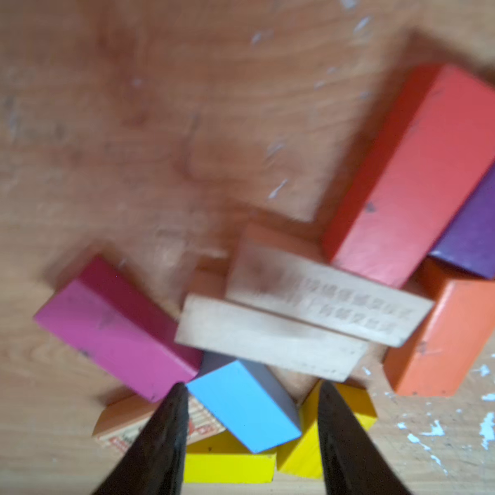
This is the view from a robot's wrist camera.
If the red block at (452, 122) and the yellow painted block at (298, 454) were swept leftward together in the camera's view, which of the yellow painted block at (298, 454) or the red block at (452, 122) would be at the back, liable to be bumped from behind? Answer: the red block
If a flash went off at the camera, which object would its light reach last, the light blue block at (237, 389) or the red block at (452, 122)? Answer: the light blue block
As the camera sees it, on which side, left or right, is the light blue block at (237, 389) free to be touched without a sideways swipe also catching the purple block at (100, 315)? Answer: right
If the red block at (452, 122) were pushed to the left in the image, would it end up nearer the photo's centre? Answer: yes
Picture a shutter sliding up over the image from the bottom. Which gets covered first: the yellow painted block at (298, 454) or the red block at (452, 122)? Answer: the yellow painted block
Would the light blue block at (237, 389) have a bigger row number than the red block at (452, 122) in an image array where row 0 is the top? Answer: yes
